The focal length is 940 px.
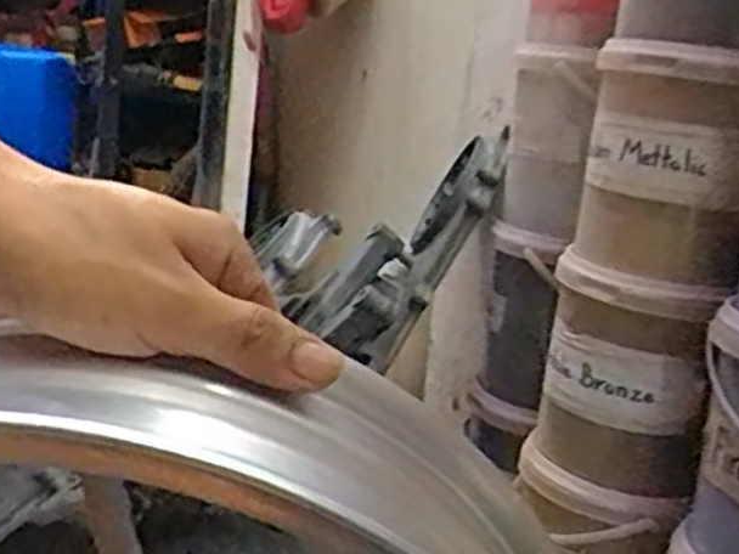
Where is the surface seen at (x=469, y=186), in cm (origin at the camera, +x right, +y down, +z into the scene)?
(10.1, -9.1, 94.3)

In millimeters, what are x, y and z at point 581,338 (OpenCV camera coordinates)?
(169, 49, 747)

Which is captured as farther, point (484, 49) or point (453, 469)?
point (484, 49)

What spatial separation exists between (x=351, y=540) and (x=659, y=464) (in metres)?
0.515

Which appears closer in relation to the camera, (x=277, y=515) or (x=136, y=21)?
(x=277, y=515)

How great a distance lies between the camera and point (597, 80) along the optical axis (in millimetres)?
761

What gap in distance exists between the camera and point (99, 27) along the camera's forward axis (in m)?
2.599

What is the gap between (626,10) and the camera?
0.738 m

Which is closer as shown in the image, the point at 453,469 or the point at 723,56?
the point at 453,469

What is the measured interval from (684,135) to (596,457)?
0.259 meters

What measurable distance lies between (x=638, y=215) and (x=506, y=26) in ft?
1.219

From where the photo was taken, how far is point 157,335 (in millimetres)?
288

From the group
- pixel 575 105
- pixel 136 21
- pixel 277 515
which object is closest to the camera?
pixel 277 515

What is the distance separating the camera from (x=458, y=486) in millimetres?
327

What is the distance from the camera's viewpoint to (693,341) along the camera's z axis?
2.268ft

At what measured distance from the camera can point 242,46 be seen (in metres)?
1.581

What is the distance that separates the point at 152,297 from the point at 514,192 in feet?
2.112

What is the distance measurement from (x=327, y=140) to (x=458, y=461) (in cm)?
151.8

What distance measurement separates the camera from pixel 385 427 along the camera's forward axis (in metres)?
0.318

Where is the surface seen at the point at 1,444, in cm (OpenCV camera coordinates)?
(-9.6, 4.4, 24.4)

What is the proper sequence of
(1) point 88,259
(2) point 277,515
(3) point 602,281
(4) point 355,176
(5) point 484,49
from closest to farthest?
(2) point 277,515 → (1) point 88,259 → (3) point 602,281 → (5) point 484,49 → (4) point 355,176

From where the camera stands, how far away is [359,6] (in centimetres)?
162.5

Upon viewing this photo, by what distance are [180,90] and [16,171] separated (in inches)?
86.98
